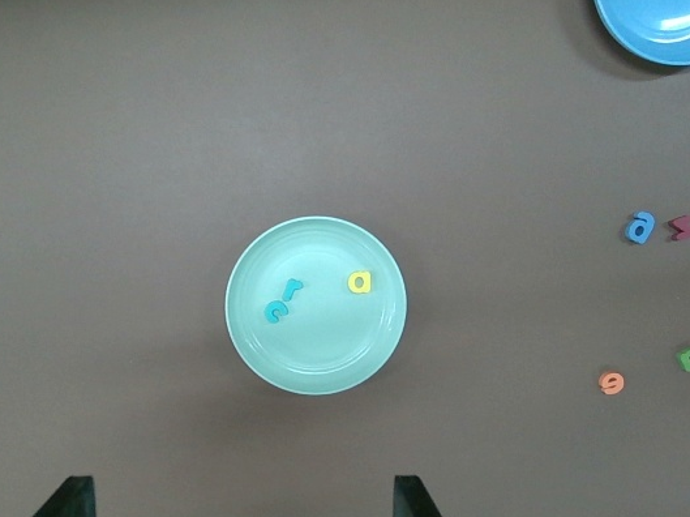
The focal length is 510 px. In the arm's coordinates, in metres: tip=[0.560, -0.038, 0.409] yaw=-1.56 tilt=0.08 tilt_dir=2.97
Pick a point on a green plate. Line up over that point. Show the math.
Green plate: pixel (313, 325)
Spot straight below the gripper: (274, 289)
Offset right in the image: about 0.044 m
Offset up in the image: about -0.042 m
Image right, in the arm's axes = (cos(yaw), sin(yaw)) = (cos(-1.56), sin(-1.56)) = (0.011, -1.000)
Image up, in the arm's axes = (-sin(yaw), cos(yaw)) = (1.000, 0.011)
Move = offset right * image right + offset up * image up = 0.044 * (0.011, -1.000) + (-0.042) * (1.000, 0.011) = (-0.042, -0.044) m
Goal = tip + move = (0.560, -0.038) + (-0.042, -0.044) = (0.518, -0.082) m
Length of the move = sqrt((-0.042)^2 + (-0.044)^2) = 0.061 m
Lined up before the move (within 0.02 m)? 0.061 >= 0.02, so no
